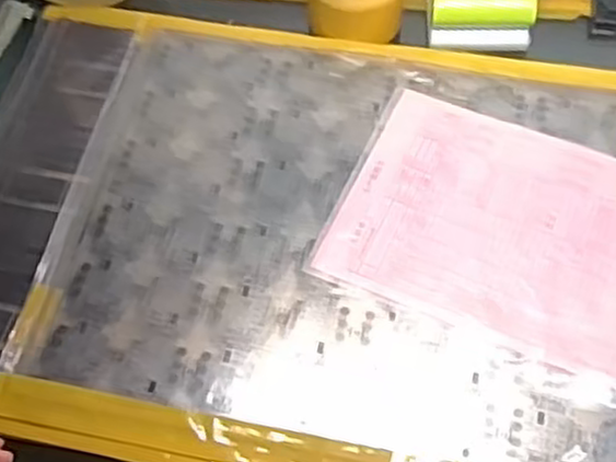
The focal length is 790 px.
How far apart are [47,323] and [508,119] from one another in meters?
0.450

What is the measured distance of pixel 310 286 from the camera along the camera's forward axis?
2.154 ft

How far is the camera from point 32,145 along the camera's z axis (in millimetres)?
747

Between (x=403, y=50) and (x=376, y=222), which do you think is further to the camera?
(x=403, y=50)

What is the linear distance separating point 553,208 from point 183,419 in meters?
0.360

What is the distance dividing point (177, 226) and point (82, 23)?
277mm

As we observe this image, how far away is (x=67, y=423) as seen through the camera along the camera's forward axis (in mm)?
606

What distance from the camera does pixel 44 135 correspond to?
0.755m

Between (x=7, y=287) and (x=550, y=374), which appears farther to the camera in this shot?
(x=7, y=287)

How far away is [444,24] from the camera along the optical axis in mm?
779

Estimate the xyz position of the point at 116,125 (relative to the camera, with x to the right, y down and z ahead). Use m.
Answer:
(-0.181, -0.100, 0.746)

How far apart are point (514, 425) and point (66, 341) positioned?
0.362 metres

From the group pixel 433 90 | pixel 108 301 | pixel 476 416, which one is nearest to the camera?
pixel 476 416

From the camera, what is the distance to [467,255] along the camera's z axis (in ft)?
2.190

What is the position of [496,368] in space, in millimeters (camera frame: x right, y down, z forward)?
(147, 108, 616)

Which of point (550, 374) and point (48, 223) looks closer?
point (550, 374)

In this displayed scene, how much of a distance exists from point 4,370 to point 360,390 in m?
0.284

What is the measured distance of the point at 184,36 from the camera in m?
0.791

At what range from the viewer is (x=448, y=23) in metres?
0.778

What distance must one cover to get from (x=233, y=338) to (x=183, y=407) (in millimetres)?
69

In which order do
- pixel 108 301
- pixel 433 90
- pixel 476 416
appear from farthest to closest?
pixel 433 90
pixel 108 301
pixel 476 416

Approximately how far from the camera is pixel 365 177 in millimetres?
709

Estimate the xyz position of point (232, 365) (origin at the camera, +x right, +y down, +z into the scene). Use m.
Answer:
(-0.060, 0.107, 0.624)
